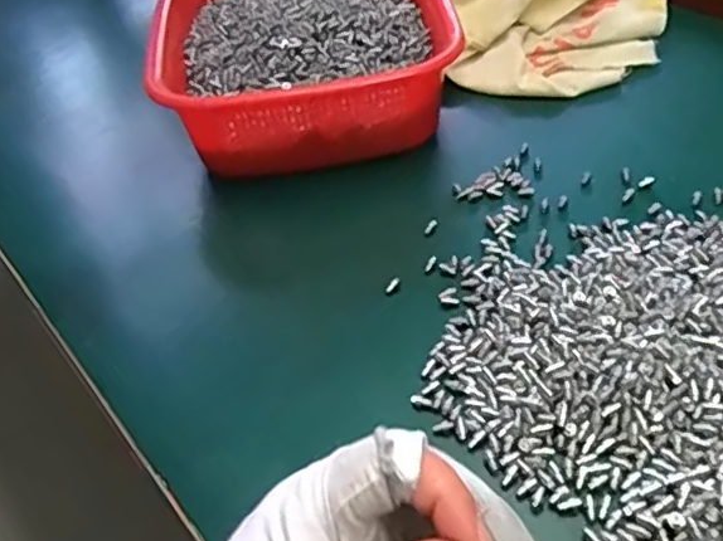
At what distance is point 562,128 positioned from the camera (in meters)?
0.499

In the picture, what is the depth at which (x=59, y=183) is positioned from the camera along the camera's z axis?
1.209 m

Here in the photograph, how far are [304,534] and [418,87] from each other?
300 millimetres

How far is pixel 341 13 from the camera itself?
0.526 metres

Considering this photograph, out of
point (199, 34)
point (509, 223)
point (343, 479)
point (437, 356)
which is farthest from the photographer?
point (199, 34)

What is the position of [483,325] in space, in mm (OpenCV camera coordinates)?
(62, 27, 372)

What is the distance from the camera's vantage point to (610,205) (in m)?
0.435

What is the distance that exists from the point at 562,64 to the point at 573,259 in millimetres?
212

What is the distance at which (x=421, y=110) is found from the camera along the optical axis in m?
0.473

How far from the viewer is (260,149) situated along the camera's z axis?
48.6 centimetres

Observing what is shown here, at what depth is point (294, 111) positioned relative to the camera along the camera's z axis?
1.476ft

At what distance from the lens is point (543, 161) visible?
18.54 inches

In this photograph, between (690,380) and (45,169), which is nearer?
(690,380)

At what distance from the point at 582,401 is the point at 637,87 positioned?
0.291 metres

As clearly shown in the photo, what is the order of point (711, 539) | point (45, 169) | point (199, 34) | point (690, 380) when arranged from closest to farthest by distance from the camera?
point (711, 539)
point (690, 380)
point (199, 34)
point (45, 169)

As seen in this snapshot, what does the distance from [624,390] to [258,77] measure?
30.9cm

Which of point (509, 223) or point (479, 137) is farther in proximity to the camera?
point (479, 137)

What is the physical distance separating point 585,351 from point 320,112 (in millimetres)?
218

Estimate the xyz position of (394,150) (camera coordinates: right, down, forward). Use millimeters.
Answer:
(23, -82, 493)

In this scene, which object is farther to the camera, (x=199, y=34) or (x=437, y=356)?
(x=199, y=34)

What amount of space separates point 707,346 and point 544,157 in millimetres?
181

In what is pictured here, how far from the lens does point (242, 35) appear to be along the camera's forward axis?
1.755ft

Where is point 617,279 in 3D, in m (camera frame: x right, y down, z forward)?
(0.135, 0.005, 0.381)
